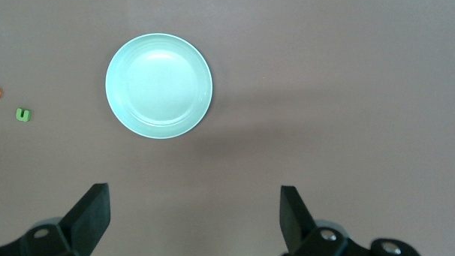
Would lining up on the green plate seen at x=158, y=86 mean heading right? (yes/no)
No.

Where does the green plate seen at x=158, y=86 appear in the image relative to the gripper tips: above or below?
Above.

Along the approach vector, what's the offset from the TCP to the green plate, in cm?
40.1

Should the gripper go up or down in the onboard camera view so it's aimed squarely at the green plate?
up

